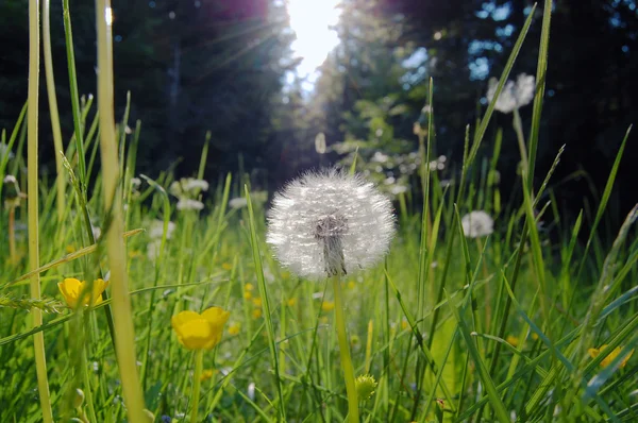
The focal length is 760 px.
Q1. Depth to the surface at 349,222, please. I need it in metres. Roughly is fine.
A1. approx. 0.30 m

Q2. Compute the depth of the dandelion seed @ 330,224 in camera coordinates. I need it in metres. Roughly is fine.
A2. approx. 0.30 m

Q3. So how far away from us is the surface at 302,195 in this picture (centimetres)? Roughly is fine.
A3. approx. 31 cm

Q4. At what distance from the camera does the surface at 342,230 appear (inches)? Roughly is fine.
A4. approx. 12 in

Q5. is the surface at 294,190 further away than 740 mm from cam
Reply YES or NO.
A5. NO

